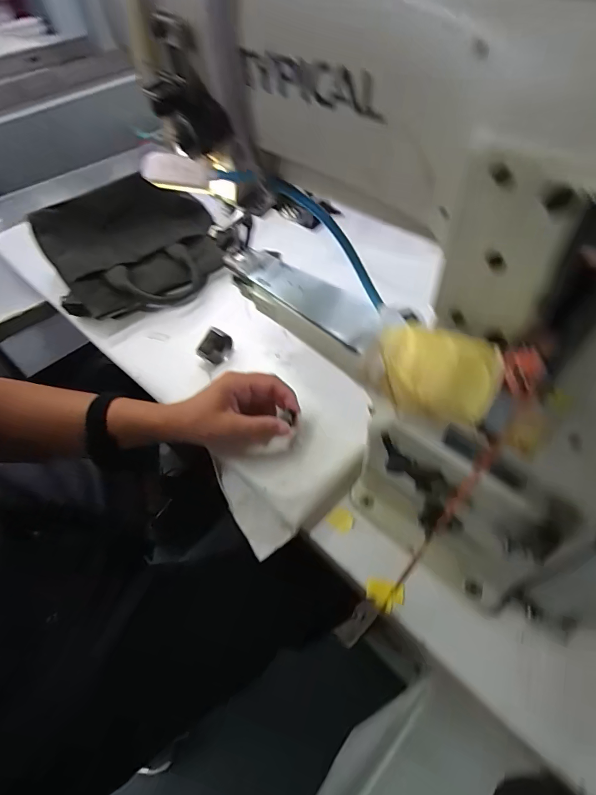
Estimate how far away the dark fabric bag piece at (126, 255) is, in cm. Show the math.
Edges: (59, 275), (211, 216)
Actual size ≈ 26.6 cm
Size in the image = √((211 − 59)² + (275 − 216)²) = 163 px
Focal length ≈ 390 px
Distance from the camera = focal length × actual size ÷ size in the image = 390 × 26.6 ÷ 163 = 63.6 cm
